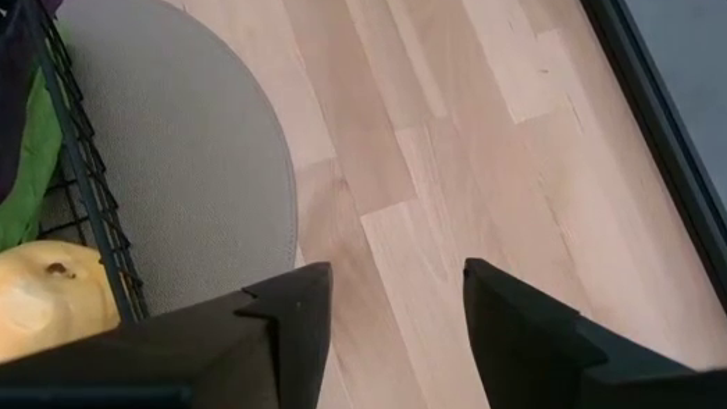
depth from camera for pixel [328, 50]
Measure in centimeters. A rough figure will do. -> 36
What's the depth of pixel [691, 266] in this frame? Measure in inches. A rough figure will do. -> 14
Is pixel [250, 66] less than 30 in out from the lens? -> yes
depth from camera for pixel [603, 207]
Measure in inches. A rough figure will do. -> 14
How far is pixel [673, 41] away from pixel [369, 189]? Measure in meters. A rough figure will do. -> 0.30
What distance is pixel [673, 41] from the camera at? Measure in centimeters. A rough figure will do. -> 40
